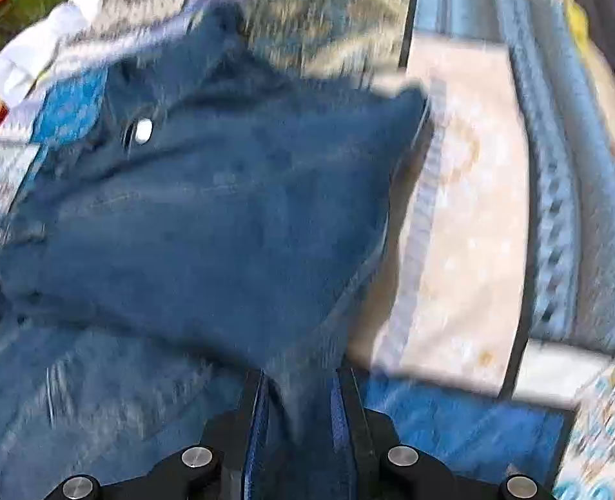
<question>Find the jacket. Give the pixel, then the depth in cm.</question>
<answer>column 200, row 228, 24.8 cm</answer>
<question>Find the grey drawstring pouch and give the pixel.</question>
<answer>Not found</answer>
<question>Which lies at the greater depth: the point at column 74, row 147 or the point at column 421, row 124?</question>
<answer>point at column 74, row 147</answer>
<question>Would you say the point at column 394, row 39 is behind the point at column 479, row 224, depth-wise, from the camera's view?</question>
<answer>Yes</answer>
